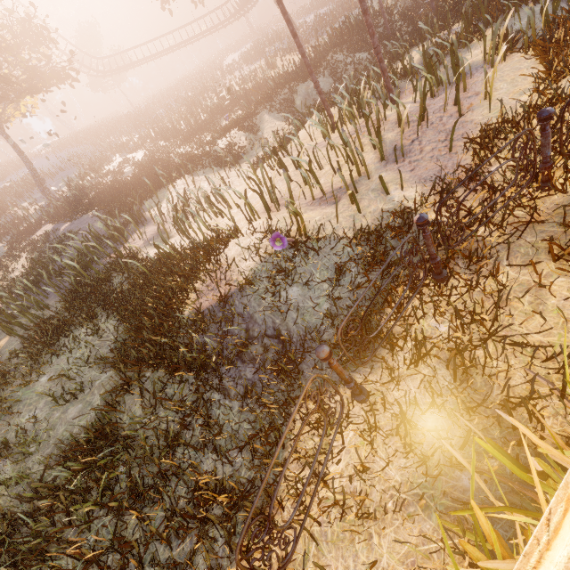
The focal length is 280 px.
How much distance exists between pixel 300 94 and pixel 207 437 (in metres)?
16.9

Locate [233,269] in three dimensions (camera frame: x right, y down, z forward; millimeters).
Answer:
(-1035, -315, 5758)

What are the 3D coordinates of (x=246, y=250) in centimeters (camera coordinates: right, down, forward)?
(-80, -71, 591)

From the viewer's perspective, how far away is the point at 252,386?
4297 mm

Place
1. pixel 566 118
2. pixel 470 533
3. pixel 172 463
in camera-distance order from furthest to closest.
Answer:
pixel 566 118 > pixel 172 463 > pixel 470 533

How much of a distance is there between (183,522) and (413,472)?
2.95 metres

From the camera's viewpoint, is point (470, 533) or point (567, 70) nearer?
point (470, 533)

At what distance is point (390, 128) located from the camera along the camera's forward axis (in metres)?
7.16

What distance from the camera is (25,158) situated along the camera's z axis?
20.2 m

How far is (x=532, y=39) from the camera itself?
24.0 ft

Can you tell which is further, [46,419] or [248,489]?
[46,419]

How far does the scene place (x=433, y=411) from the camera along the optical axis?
10.7 ft

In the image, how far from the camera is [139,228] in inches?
468

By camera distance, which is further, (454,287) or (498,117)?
(498,117)

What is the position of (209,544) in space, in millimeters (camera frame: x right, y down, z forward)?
(-863, 2977, 3268)

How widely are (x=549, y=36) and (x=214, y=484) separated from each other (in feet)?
38.7

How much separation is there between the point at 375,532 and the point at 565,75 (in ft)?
26.8

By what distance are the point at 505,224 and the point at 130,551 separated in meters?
6.63

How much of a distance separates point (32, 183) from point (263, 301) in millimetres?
34249

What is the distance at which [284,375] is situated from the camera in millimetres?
4090

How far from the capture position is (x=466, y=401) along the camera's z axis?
3.16 m

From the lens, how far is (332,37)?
16.6 metres

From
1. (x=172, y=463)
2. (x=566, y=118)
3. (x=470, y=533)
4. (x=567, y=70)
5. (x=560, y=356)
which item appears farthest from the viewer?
(x=567, y=70)
